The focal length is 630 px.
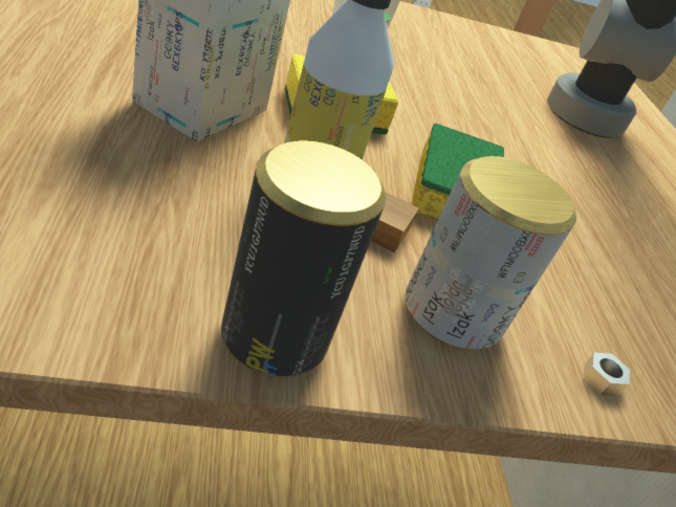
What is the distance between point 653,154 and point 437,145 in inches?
14.00

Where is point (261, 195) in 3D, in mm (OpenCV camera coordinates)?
(-36, -27, 297)

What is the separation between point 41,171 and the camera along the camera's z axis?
1.455 feet

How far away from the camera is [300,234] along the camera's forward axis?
29.3 centimetres

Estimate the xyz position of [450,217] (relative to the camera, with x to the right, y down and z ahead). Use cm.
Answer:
(6.8, -2.2, 38.3)

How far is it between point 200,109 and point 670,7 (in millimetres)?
511

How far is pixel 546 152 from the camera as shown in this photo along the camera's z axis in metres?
0.685

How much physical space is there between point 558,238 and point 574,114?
44.2 cm

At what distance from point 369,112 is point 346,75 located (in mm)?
37

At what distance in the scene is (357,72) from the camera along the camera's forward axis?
0.426 m

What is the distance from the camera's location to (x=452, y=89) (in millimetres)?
744

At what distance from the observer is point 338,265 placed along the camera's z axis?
0.309 m

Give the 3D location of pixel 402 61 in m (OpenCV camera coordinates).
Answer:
(0.079, -0.234, 0.769)

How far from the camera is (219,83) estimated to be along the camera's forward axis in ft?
1.651

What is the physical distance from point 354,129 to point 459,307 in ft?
0.499

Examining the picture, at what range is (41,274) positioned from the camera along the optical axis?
1.229 ft

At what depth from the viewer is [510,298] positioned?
388 millimetres
